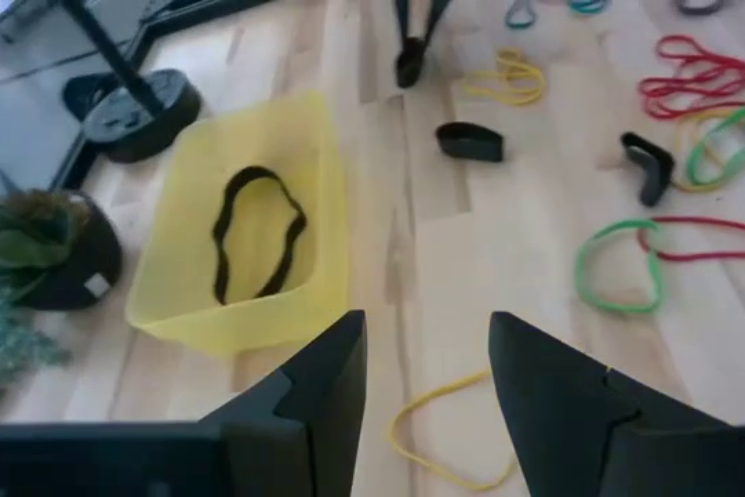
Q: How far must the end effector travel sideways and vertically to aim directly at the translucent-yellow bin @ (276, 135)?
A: 106mm left and 19mm up
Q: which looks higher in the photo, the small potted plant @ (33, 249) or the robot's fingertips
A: the small potted plant @ (33, 249)
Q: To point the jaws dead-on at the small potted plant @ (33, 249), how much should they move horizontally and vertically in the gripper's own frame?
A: 251mm left and 44mm down
